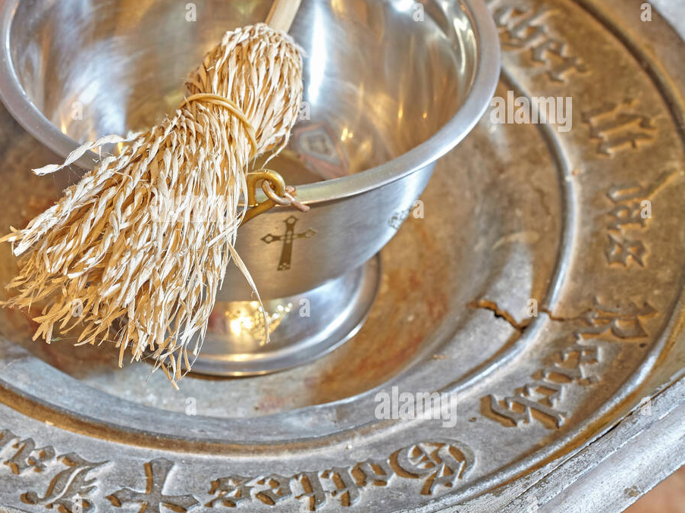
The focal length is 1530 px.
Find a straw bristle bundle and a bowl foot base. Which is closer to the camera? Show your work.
Straw bristle bundle: at (162, 211), depth ≈ 47.1 cm
Bowl foot base: at (287, 326), depth ≈ 58.7 cm
Comparison: 47.1 < 58.7
Answer: straw bristle bundle
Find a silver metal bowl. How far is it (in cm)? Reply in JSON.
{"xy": [356, 83], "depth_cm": 61.8}
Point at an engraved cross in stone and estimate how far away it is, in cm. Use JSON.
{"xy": [153, 496], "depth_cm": 47.7}
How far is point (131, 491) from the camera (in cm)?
47.9
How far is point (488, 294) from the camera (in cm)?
54.2
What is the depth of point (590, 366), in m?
0.510
